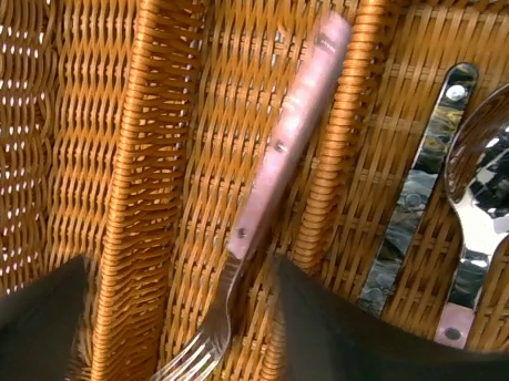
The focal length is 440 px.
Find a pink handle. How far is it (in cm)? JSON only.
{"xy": [317, 75], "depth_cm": 18.5}
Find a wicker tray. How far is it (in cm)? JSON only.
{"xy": [196, 31], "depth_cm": 21.0}
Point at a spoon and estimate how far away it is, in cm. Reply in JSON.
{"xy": [500, 168], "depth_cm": 15.6}
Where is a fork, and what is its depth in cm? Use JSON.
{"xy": [182, 374], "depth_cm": 27.1}
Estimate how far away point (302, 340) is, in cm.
10.8
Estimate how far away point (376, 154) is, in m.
0.197
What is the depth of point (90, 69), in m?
0.251
